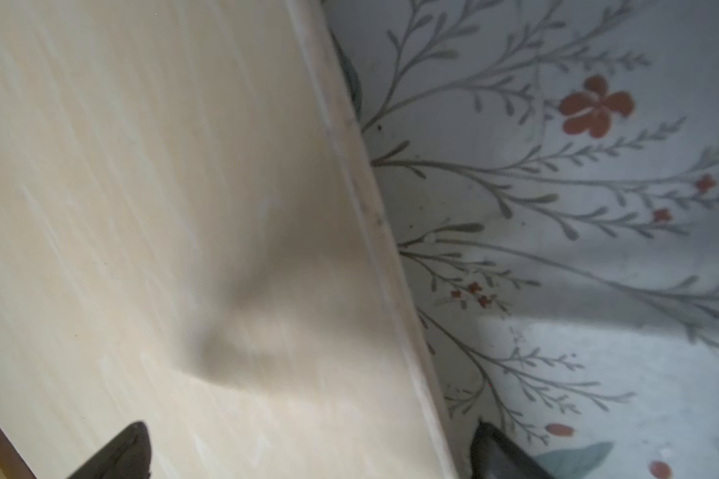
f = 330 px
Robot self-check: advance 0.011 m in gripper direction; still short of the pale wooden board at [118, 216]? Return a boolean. true
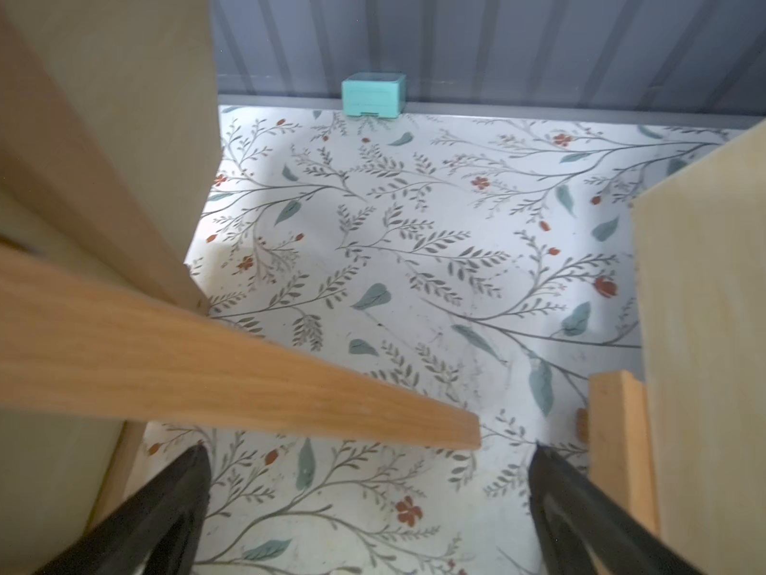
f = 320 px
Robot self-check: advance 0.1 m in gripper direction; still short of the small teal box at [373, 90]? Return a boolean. true
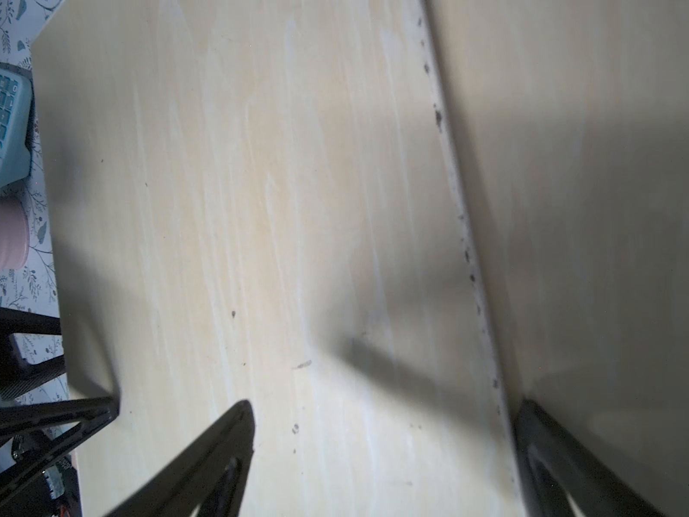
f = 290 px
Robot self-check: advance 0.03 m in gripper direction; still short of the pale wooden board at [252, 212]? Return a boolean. true
